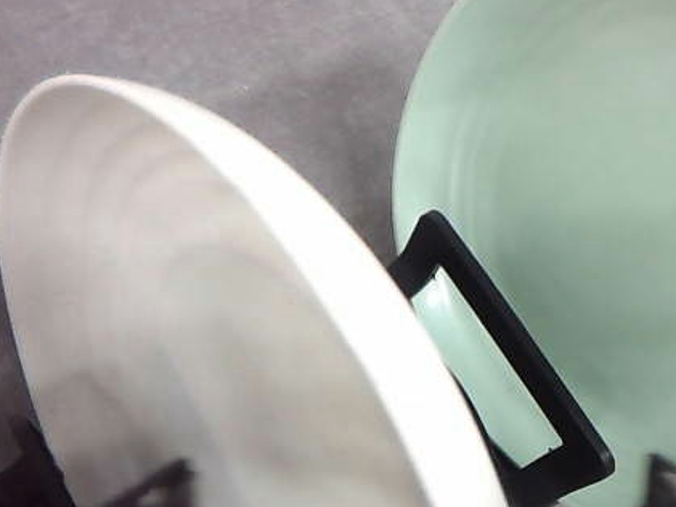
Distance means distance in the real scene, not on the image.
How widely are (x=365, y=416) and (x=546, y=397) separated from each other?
104mm

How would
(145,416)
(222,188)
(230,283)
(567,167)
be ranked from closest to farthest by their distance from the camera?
1. (222,188)
2. (230,283)
3. (145,416)
4. (567,167)

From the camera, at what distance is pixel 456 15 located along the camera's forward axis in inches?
9.88

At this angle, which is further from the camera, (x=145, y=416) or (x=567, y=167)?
(x=567, y=167)

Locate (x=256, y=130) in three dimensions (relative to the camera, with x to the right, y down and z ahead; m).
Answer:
(-0.038, -0.057, 0.354)

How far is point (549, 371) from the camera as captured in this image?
0.753 feet

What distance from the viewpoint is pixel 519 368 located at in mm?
234

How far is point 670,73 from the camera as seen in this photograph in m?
0.221

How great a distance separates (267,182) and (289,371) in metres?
0.070

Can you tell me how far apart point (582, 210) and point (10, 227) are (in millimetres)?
184

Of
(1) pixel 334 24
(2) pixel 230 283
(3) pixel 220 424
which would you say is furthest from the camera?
(1) pixel 334 24

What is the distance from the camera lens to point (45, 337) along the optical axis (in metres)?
0.238

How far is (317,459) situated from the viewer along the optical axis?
0.563 feet

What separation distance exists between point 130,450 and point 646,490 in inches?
6.55

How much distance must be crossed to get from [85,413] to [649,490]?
0.590 feet

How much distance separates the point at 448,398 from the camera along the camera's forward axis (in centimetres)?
10.1

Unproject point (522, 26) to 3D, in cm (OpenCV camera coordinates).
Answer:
(6.2, -7.7, 24.7)

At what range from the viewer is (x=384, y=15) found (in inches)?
15.54

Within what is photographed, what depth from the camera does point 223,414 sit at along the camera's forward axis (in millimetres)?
202

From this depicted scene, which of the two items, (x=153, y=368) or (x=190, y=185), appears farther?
(x=153, y=368)

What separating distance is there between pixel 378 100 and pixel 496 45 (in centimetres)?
12.0

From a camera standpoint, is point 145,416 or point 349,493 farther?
point 145,416

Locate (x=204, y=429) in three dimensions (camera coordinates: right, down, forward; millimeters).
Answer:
(-38, 51, 212)
